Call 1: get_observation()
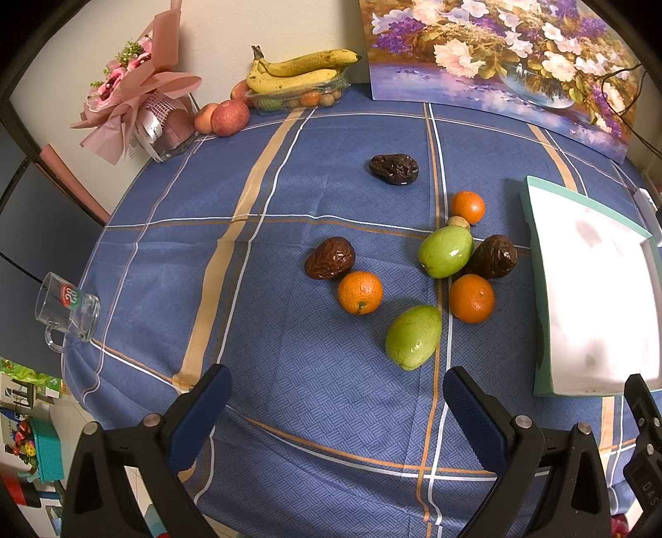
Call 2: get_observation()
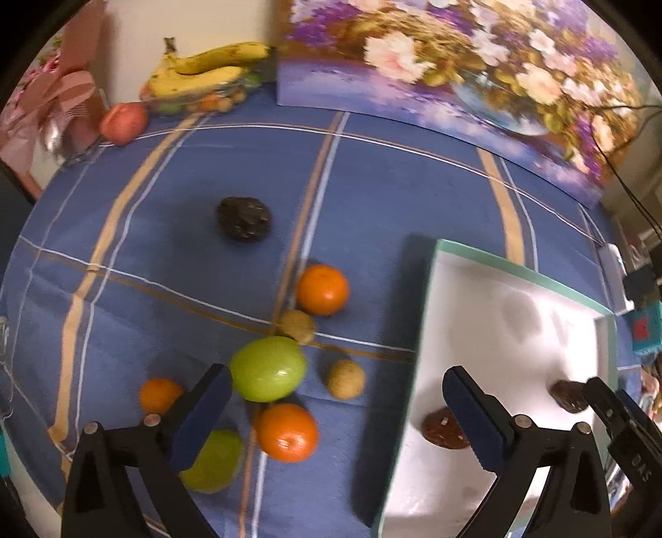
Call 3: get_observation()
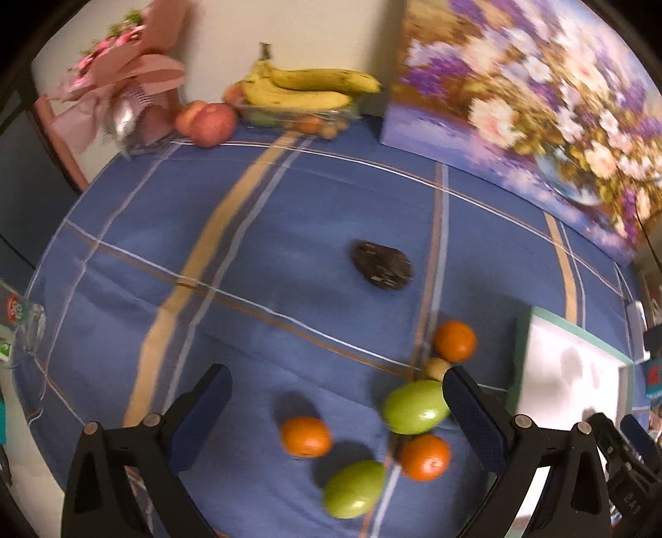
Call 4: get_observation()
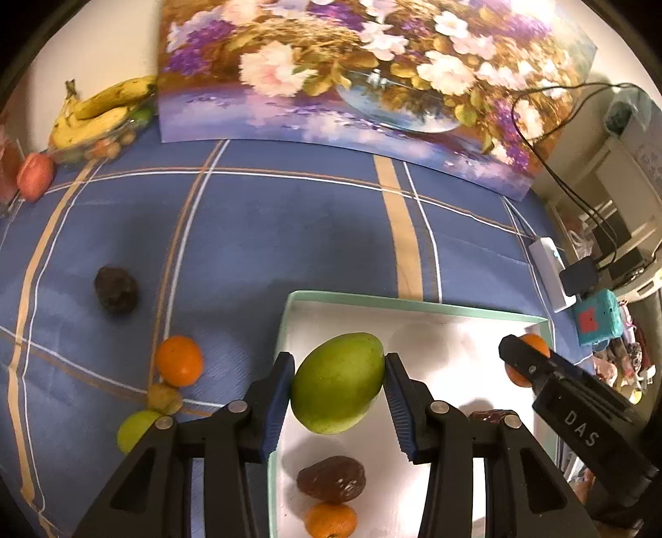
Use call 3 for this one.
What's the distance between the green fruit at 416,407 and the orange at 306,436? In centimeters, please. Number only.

7.6

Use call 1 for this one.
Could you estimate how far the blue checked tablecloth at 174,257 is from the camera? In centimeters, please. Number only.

27.5

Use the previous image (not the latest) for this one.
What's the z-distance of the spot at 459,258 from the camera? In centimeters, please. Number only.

24.0

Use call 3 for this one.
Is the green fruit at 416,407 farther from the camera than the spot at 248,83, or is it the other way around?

spot at 248,83

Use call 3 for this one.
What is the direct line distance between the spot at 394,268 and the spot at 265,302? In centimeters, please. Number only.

11.3

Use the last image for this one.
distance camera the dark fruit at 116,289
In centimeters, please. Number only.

14.1

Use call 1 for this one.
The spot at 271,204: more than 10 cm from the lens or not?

Yes.

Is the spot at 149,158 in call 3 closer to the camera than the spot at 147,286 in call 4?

No.

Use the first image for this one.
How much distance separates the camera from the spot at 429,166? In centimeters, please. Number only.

25.9

